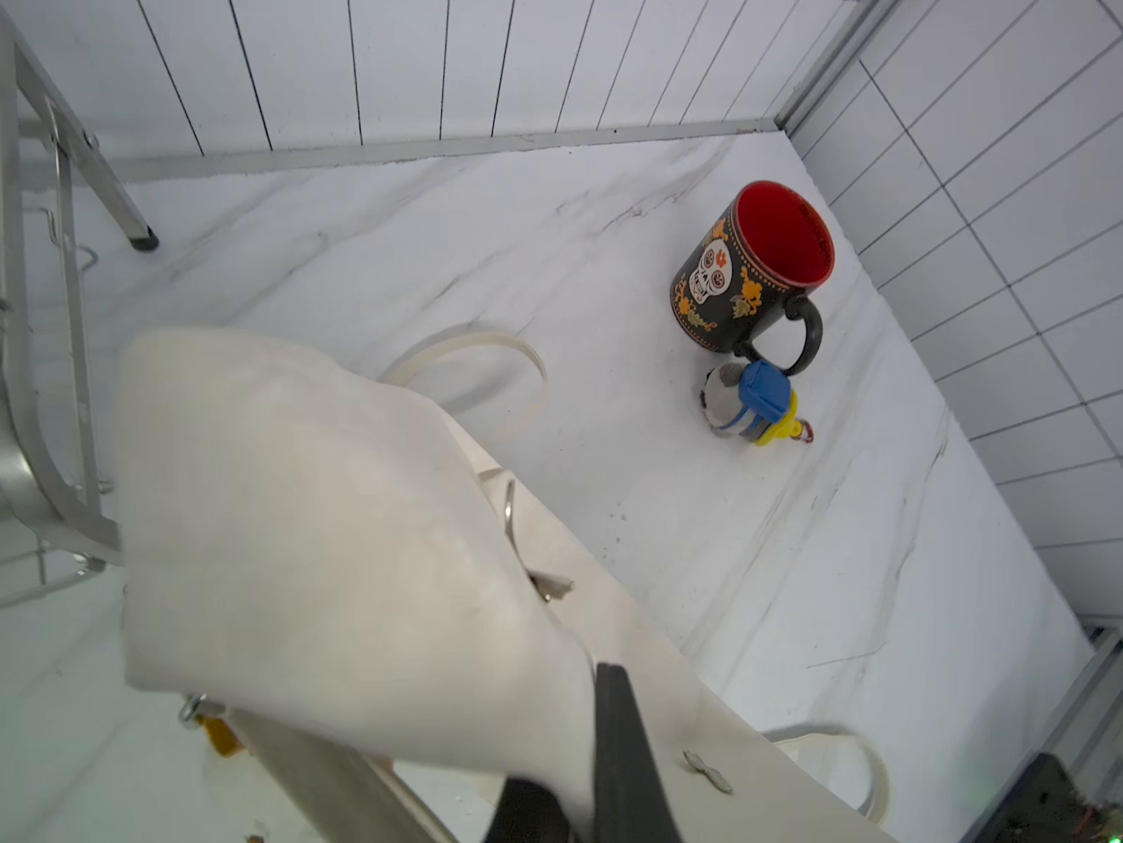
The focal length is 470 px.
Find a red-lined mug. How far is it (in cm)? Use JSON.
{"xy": [780, 238], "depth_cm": 44.0}
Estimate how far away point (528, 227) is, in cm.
44.8
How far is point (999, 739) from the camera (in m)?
0.446
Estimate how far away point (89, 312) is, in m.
0.303
